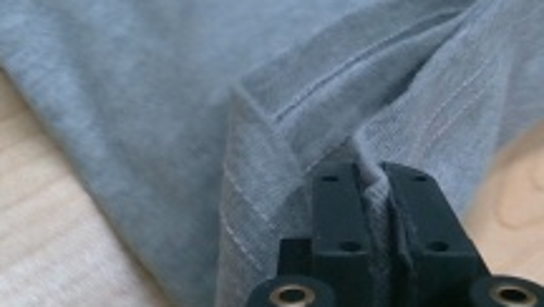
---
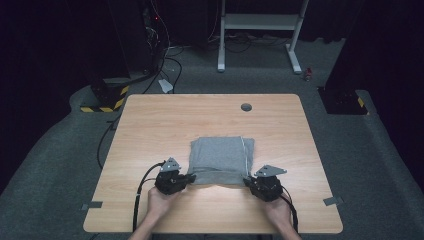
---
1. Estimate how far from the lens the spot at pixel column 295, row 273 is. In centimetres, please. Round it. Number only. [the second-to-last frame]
8
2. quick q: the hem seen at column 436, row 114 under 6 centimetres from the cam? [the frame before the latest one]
Nope.
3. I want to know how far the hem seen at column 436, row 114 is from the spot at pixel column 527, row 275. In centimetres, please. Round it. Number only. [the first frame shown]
6
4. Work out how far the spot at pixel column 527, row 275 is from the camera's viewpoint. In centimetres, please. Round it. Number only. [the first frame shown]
15
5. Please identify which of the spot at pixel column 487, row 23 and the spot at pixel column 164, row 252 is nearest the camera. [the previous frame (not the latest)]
spot at pixel column 164, row 252
